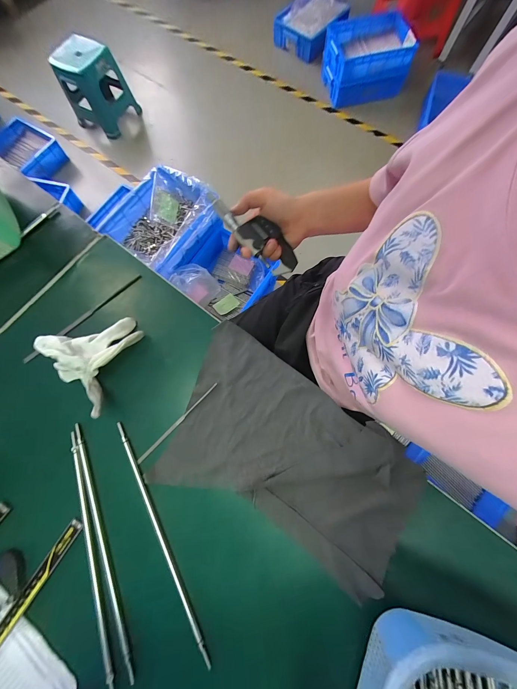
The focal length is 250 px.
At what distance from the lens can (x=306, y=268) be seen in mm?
548

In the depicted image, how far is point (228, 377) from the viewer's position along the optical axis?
0.34 metres

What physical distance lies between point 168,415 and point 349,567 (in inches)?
11.12

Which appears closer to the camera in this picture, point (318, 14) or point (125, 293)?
point (125, 293)

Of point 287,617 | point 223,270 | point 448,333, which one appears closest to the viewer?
point 448,333

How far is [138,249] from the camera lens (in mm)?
937

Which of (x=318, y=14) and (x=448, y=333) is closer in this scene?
(x=448, y=333)

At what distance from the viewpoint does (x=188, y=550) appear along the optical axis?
0.31 meters

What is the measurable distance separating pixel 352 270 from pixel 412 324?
3.33 inches

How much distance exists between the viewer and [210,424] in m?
0.33

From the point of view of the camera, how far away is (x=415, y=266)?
7.78 inches

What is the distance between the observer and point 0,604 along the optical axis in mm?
276

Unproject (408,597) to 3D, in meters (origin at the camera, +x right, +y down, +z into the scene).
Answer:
(0.169, 0.285, 0.281)

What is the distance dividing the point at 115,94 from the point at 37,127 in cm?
39.1

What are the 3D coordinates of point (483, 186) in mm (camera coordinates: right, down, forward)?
(152, -106, 168)

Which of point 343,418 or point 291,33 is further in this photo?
point 291,33

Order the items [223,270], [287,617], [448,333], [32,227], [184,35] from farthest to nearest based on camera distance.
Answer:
[184,35] → [223,270] → [32,227] → [287,617] → [448,333]

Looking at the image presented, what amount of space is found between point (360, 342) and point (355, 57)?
152.3 centimetres

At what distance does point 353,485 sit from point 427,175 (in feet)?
1.04

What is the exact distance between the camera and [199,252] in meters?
0.97

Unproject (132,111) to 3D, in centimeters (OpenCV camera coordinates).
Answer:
(-59.5, -110.4, 118.2)

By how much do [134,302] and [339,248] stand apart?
0.41 metres

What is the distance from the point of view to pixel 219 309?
0.97 m
